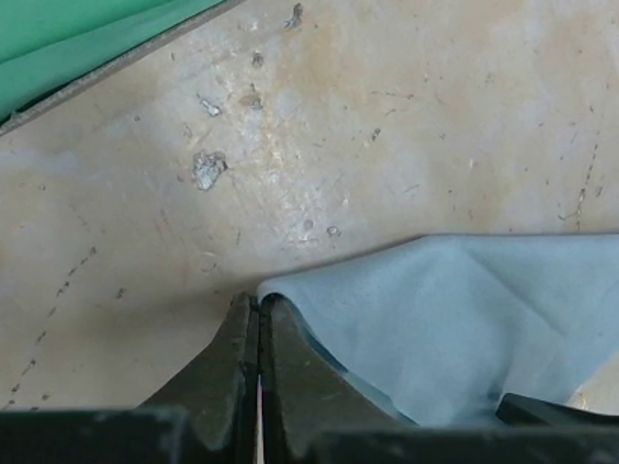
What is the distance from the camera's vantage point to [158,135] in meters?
0.13

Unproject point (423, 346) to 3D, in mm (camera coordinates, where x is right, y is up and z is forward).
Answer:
(33, -34, 179)

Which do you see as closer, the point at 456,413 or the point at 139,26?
the point at 139,26

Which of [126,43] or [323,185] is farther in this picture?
[323,185]

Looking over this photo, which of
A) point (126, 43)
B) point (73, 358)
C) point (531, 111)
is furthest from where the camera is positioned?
point (531, 111)

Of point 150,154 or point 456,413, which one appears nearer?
point 150,154

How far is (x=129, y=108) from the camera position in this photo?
130 mm

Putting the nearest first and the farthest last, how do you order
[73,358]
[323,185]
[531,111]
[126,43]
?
[126,43], [73,358], [323,185], [531,111]

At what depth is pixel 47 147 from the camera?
4.84 inches

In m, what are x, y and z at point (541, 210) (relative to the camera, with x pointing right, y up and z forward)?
(0.074, 0.007, 0.195)

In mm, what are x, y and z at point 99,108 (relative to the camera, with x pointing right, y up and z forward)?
(-46, 27, 127)

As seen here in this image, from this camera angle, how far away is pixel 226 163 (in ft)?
0.47

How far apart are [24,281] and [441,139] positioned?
116mm

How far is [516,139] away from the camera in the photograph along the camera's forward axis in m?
0.18

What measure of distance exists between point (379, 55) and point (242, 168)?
48 mm

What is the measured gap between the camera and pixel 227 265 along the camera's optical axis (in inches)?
5.81

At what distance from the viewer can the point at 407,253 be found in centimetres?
16.9

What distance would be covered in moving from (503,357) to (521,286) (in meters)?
0.02

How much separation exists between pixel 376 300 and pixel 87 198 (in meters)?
0.08

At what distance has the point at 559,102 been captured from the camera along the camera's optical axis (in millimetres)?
191

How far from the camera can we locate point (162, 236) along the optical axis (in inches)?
5.45

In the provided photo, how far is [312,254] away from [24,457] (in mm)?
128
